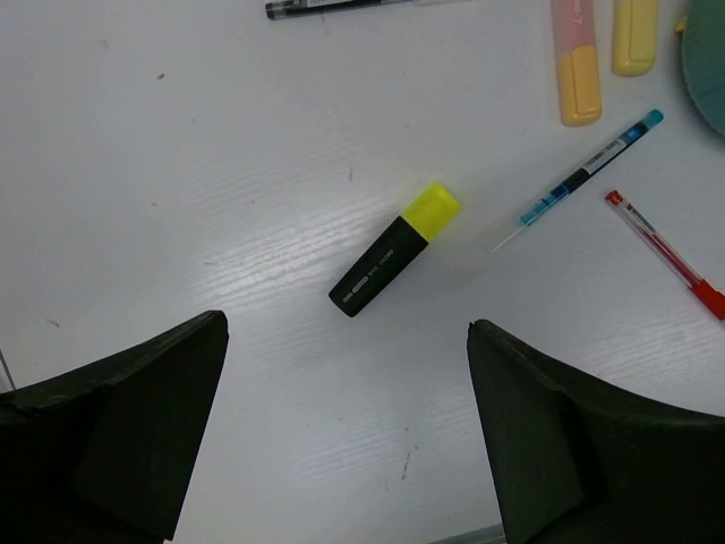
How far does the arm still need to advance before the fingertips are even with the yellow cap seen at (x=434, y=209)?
13.6 cm.

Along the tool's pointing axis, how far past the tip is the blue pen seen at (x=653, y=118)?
18.0 cm.

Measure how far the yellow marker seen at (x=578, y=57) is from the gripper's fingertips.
24.5 cm.

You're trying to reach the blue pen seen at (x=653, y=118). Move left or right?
Right.

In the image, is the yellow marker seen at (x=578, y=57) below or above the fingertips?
Above.

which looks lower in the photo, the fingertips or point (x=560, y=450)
Point (x=560, y=450).

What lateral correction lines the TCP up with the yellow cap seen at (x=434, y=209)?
5.2 cm to the right.

